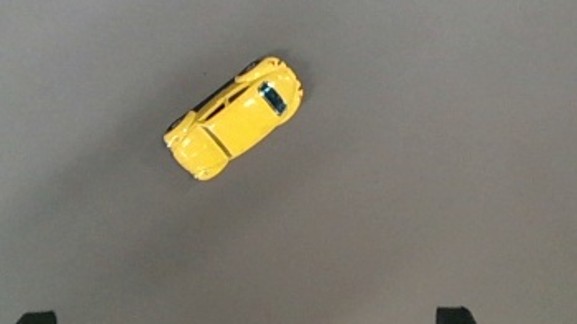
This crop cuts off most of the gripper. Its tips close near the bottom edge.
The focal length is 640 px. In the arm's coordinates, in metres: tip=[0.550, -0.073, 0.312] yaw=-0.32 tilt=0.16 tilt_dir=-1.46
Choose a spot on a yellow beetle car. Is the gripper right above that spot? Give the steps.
Yellow beetle car: at (260, 98)
Where the gripper would land: (244, 54)
Error right in the picture: about 0.011 m
Error up in the picture: about -0.026 m
Picture right, in the arm's axes = (cos(yaw), sin(yaw)) = (cos(-0.32), sin(-0.32)) = (0.949, -0.315)
Picture up, in the arm's axes = (-sin(yaw), cos(yaw)) = (0.315, 0.949)
Move = error right * picture right + error up * picture up = 0.011 * (0.949, -0.315) + (-0.026) * (0.315, 0.949) = (0.002, -0.028) m
New position = tip + move = (0.550, -0.073) + (0.002, -0.028) = (0.552, -0.101) m
Length of the move = sqrt(0.002^2 + (-0.028)^2) = 0.028 m
Lined up (within 0.02 m)? 0.028 >= 0.02, so no
